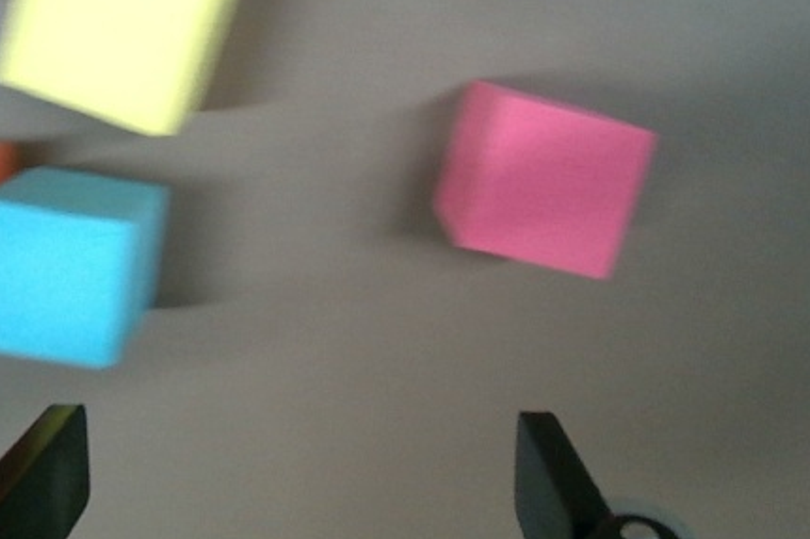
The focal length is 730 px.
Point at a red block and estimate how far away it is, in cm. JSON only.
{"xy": [545, 178], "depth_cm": 27.5}
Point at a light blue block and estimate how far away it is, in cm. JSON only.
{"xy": [59, 264], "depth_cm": 27.7}
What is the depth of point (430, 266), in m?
0.344
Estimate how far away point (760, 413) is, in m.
0.365
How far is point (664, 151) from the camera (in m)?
0.333
